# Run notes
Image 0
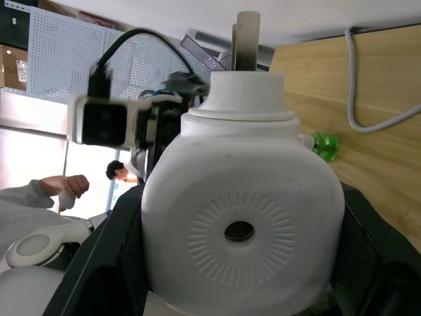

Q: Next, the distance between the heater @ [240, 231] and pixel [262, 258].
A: 10 mm
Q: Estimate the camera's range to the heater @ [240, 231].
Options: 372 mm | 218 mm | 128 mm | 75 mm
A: 75 mm
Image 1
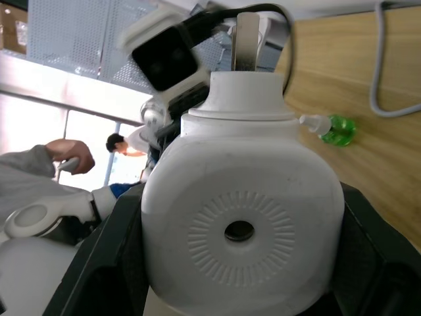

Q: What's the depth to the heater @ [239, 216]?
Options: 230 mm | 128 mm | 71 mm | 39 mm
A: 71 mm
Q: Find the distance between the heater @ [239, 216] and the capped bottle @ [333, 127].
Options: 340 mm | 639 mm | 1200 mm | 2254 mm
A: 340 mm
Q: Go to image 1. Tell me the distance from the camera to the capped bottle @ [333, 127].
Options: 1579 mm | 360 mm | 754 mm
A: 360 mm
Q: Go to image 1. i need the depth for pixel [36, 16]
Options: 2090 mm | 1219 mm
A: 1219 mm
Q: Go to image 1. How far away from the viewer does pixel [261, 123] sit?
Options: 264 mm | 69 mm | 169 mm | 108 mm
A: 69 mm
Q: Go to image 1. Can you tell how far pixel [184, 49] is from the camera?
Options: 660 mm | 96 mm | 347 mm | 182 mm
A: 182 mm
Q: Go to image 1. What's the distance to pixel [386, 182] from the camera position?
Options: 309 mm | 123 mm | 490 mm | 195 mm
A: 309 mm
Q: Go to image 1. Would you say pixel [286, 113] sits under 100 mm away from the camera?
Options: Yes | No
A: Yes
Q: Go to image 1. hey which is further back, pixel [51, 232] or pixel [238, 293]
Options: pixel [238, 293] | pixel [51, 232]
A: pixel [51, 232]
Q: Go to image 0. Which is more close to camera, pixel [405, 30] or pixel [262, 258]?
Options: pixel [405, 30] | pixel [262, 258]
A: pixel [262, 258]
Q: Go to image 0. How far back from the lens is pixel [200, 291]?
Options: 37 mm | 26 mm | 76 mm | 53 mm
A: 76 mm
